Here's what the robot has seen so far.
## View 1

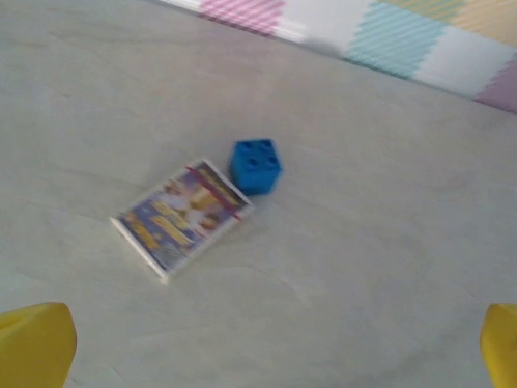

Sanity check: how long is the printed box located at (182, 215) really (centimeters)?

Roughly 8.7 centimeters at its longest.

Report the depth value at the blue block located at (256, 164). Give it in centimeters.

Depth: 31.6 centimeters.

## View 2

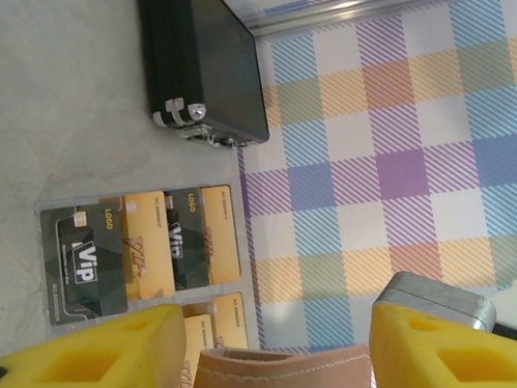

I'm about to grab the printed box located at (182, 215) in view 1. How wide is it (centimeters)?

Maybe 6.1 centimeters.

